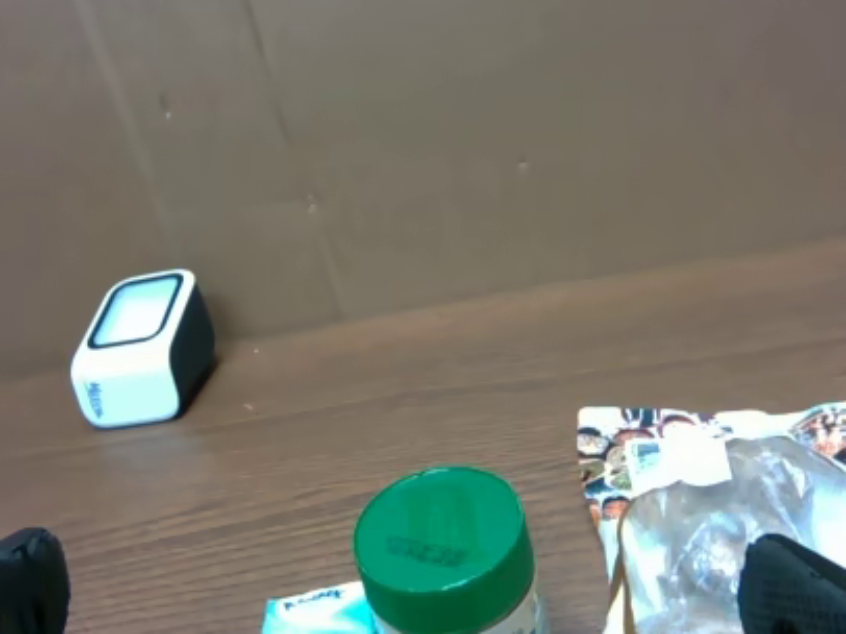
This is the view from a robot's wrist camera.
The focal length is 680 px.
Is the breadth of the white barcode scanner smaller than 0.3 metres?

Yes

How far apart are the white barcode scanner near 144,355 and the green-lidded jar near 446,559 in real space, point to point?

The distance of the white barcode scanner near 144,355 from the green-lidded jar near 446,559 is about 0.378 metres.

